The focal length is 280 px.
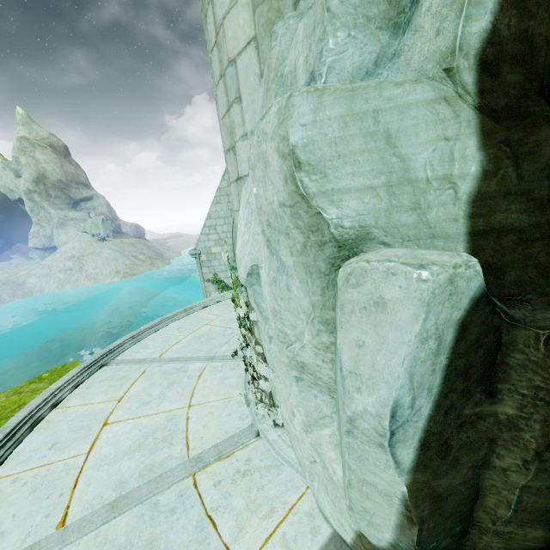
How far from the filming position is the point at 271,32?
7.64 feet

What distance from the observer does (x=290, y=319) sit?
6.61ft

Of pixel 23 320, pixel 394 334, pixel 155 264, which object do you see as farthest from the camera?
pixel 155 264

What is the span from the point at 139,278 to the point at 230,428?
156ft

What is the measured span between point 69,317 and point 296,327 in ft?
146

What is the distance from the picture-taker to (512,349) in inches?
45.1

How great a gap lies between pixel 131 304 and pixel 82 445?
138 feet

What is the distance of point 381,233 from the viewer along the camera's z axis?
137cm

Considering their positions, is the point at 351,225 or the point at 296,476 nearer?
the point at 351,225

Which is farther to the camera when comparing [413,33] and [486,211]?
[413,33]

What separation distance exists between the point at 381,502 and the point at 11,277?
2354 inches

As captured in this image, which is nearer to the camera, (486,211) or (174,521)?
(486,211)

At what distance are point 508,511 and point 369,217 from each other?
1579mm

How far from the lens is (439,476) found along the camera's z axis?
1274mm

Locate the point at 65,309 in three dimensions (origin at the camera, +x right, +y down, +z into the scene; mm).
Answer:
(-30770, 5118, 40438)

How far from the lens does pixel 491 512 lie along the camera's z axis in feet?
4.58

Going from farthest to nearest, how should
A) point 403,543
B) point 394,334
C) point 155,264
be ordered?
point 155,264
point 403,543
point 394,334

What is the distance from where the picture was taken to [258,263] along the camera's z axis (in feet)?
8.51

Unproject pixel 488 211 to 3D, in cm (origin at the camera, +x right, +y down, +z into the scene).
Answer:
(99, -29, 127)

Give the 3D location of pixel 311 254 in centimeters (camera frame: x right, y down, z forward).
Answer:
(21, -12, 159)

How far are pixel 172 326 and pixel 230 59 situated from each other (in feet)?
24.6

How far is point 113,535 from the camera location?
2975mm

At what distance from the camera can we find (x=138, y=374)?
241 inches
